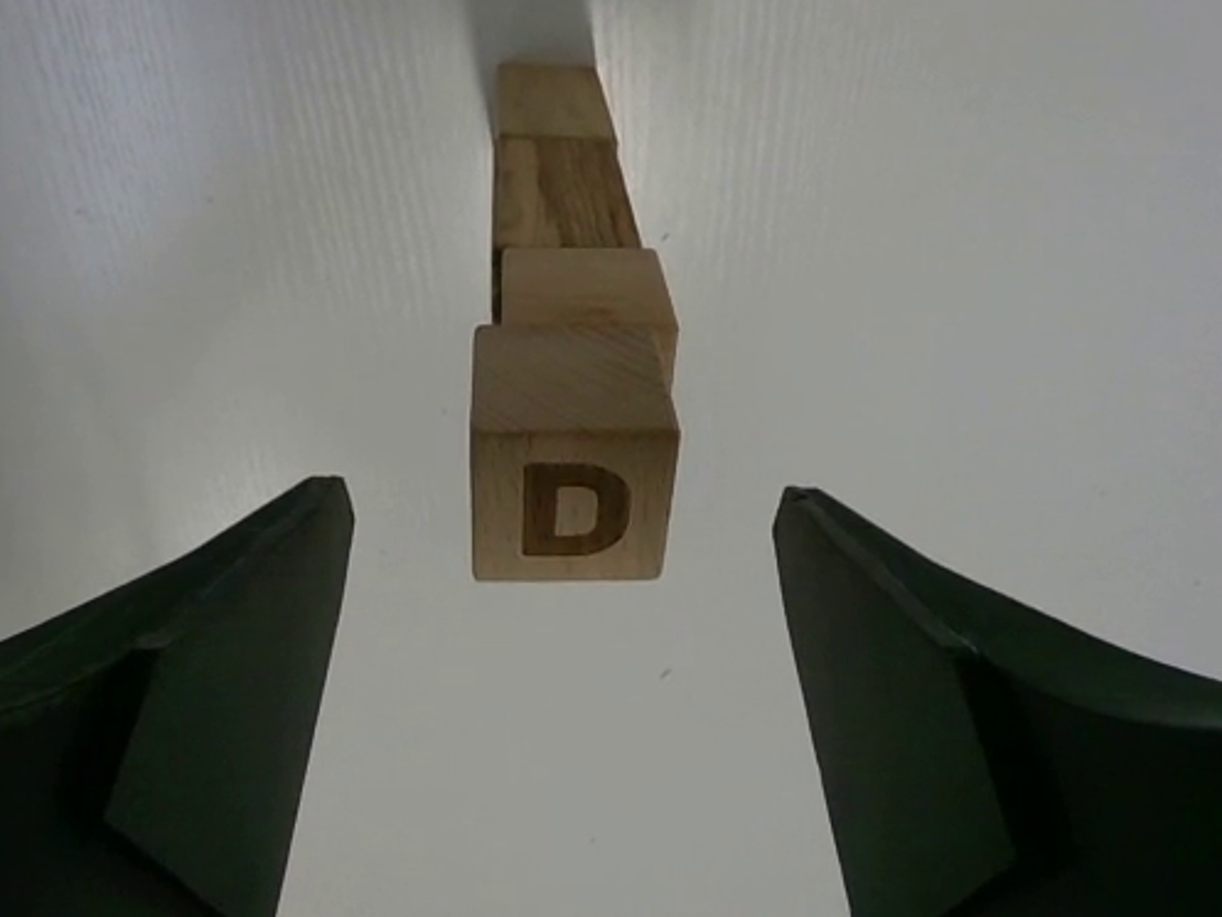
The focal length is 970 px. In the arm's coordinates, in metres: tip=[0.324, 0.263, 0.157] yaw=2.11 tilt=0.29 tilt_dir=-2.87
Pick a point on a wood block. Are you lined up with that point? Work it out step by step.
Wood block: pixel (574, 436)
Spot straight below the gripper: (555, 504)
Error right in the image ≈ 0.002 m
Error up in the image ≈ 0.017 m
Image right, in the arm's axes = (cos(yaw), sin(yaw)) = (cos(2.11), sin(2.11)) = (-0.513, 0.858)
Image up, in the arm's axes = (-sin(yaw), cos(yaw)) = (-0.858, -0.513)
Move = error right × image right + error up × image up = 0.002 × (-0.513, 0.858) + 0.017 × (-0.858, -0.513) = (-0.016, -0.007) m
Target = tip + move = (0.324, 0.263) + (-0.016, -0.007) = (0.308, 0.256) m
Distance to move = √((-0.016)² + (-0.007)²) = 0.017 m
Lined up (within 0.02 m)? 0.017 < 0.02, so yes
